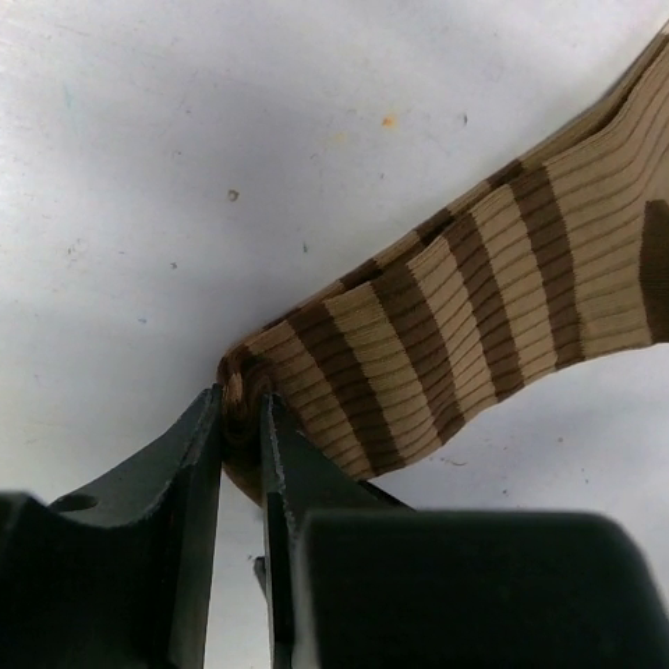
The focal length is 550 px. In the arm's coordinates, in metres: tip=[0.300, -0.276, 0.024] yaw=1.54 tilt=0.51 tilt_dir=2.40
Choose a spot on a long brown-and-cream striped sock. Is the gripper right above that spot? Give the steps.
Long brown-and-cream striped sock: pixel (574, 258)
Spot straight below the gripper: (238, 396)
Error right in the image: about 0.108 m
Error up in the image: about 0.029 m
Image right, in the arm's axes = (cos(yaw), sin(yaw)) = (cos(1.54), sin(1.54)) = (0.031, 1.000)
Image up, in the arm's axes = (-sin(yaw), cos(yaw)) = (-1.000, 0.031)
Move = error right * image right + error up * image up = 0.108 * (0.031, 1.000) + 0.029 * (-1.000, 0.031) = (-0.026, 0.109) m
Target = tip + move = (0.300, -0.276) + (-0.026, 0.109) = (0.274, -0.167) m
Length of the move = sqrt((-0.026)^2 + 0.109^2) = 0.112 m
Lined up (within 0.02 m)? 0.112 >= 0.02, so no
